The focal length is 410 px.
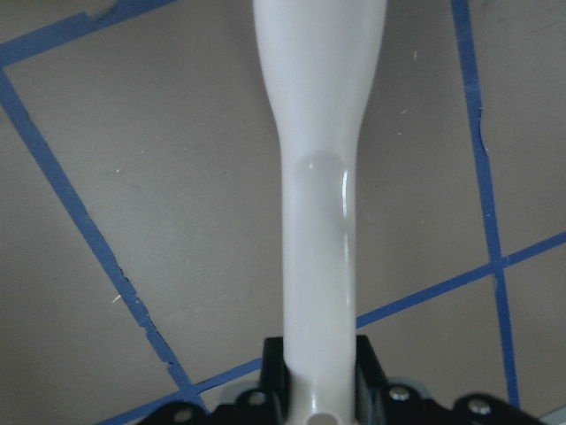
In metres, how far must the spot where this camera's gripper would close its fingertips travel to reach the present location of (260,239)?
0.113

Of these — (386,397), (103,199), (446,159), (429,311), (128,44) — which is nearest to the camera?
(386,397)

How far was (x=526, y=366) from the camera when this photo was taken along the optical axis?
13.84 inches

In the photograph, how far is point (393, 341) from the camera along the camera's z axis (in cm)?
31.4

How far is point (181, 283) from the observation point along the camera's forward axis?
26.4 cm

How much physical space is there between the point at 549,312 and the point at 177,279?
295 millimetres

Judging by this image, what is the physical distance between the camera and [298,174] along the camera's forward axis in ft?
0.429

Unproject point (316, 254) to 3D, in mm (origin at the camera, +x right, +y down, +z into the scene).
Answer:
(10, 13, 131)

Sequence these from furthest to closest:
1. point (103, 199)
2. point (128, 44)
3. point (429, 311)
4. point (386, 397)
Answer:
point (429, 311), point (103, 199), point (128, 44), point (386, 397)

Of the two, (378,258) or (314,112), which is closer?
(314,112)

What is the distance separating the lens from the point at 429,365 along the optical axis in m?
0.329

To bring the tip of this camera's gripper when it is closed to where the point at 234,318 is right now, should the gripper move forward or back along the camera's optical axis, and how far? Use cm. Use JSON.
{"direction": "forward", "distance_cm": 12.0}

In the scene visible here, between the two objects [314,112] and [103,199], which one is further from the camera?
[103,199]

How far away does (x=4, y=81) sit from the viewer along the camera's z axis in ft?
0.670

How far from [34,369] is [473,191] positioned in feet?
1.031

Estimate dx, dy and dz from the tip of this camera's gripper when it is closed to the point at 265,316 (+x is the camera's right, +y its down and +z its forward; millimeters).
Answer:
(-25, 13, 124)

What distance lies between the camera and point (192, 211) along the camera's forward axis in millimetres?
247

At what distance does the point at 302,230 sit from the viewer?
5.16 inches

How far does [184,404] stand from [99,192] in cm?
16.0

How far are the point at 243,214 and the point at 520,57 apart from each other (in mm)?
193

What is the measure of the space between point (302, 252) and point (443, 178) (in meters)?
0.173

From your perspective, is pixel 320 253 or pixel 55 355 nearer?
pixel 320 253

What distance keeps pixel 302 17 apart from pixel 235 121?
0.382 ft

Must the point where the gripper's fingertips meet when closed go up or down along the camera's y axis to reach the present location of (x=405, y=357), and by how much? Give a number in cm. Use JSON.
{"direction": "down", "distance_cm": 5.5}

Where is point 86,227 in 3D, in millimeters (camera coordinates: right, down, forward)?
(-115, 8, 239)

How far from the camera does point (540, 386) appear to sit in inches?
14.36

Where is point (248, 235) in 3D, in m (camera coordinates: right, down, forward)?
(-0.022, 0.013, 0.259)
